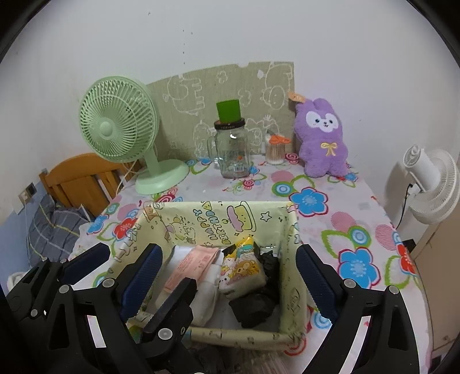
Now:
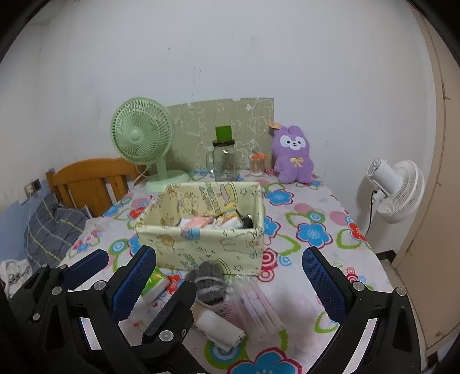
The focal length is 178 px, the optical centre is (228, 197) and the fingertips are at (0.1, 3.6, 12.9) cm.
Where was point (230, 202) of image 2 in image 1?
[243, 231]
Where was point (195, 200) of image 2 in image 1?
[190, 226]
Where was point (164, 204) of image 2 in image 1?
[142, 237]
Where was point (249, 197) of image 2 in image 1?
[274, 223]
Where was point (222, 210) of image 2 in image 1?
[233, 241]
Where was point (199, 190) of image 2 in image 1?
[193, 214]
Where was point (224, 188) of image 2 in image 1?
[233, 211]
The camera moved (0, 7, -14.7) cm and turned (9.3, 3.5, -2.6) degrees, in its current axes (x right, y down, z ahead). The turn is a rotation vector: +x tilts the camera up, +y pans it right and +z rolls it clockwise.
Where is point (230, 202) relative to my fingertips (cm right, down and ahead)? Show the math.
Same point in image 1: (243, 231)
Lens distortion: small
Corrected for the turn = (243, 231) rotated by (-9.3, -3.5, 2.6) degrees = (230, 262)
Disparity in y = 262 − 202 = 60 px
Pixels from centre = 262 − 197 = 65 px
Depth = (focal length × move down − pixels from centre × move ahead) ÷ disparity = (178 × 7 − 65 × (-14.7)) ÷ 60 = (1246 − (-955.5)) ÷ 60 = 2201.5 ÷ 60 = 36.7 cm
Right of the camera = (x − centre x) × depth ÷ focal length = (230 − 228) × 36.7 ÷ 178 = 0.4 cm
Down from the camera = (y − centre y) × depth ÷ focal length = (202 − 197) × 36.7 ÷ 178 = 1.0 cm
From the fingertips = (right, down, depth) − fingertips = (0.4, 1.0, 36.7) − (0.1, 3.6, 12.9) = (0.3, -2.6, 23.8) cm
Between the fingers? no
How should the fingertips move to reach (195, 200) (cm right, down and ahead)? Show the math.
Same point in image 1: (190, 226)
Lens distortion: small
Corrected for the turn = (190, 226) rotated by (-9.3, -3.5, 2.6) degrees = (175, 255)
Disparity in y = 255 − 200 = 55 px
Pixels from centre = 255 − 197 = 58 px
Depth = (focal length × move down − pixels from centre × move ahead) ÷ disparity = (178 × 7 − 58 × (-14.7)) ÷ 55 = (1246 − (-852.6)) ÷ 55 = 2098.6 ÷ 55 = 38.2 cm
Right of the camera ≈ -7.3 cm
Down from the camera ≈ 0.6 cm
From the fingertips = (right, down, depth) − fingertips = (-7.3, 0.6, 38.2) − (0.1, 3.6, 12.9) = (-7.4, -3.0, 25.3) cm
Between the fingers? no
